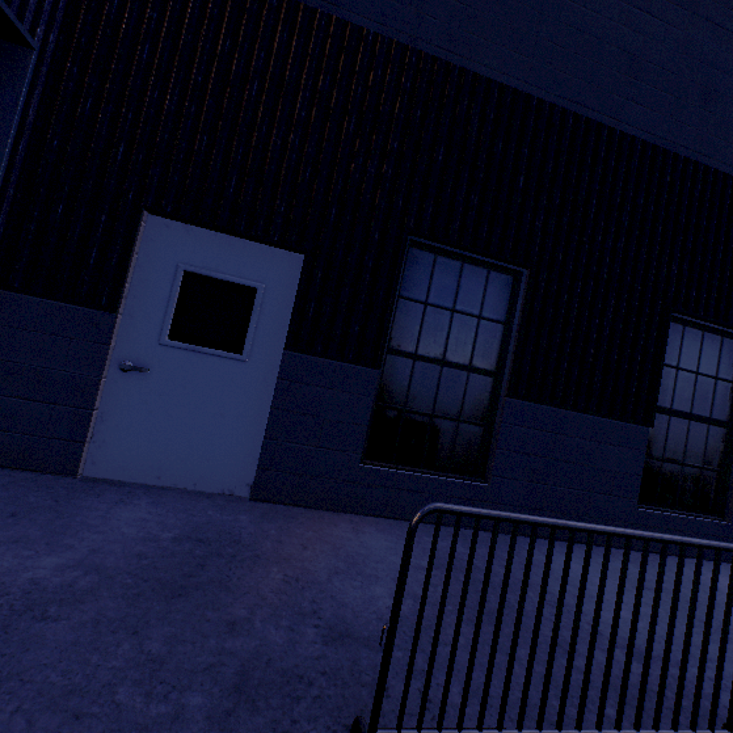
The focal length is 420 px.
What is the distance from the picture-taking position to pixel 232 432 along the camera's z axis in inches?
166

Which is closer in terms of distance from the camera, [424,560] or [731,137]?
[424,560]

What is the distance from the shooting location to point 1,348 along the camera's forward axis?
12.3 feet

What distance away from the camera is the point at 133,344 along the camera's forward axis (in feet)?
13.2

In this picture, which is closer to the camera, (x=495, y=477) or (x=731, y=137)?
(x=495, y=477)

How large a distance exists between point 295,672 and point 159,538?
5.09 feet

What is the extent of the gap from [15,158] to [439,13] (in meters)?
4.42

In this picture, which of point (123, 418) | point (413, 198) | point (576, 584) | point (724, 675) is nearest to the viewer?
point (724, 675)

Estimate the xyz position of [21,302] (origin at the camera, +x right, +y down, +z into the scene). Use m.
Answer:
(-3.00, -0.57, 3.77)

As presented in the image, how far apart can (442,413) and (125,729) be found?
11.9 ft

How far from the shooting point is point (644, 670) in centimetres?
180

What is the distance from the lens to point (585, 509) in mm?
4918

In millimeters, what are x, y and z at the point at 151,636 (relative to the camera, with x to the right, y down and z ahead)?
(-1018, 1280, 2099)

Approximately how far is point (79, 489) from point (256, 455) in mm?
1447

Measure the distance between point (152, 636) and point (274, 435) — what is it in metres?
2.20

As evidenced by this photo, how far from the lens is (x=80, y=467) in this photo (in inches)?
154

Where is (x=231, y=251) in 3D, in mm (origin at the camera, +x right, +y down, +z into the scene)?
(-1331, -1151, 4172)

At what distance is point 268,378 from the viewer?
427cm

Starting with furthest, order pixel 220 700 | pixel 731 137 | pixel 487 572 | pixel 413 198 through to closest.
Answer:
pixel 731 137, pixel 413 198, pixel 220 700, pixel 487 572

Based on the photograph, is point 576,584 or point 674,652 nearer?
point 674,652

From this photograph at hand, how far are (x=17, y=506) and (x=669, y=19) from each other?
8.59m

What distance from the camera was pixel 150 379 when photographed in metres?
4.06

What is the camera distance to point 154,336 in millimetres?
4059
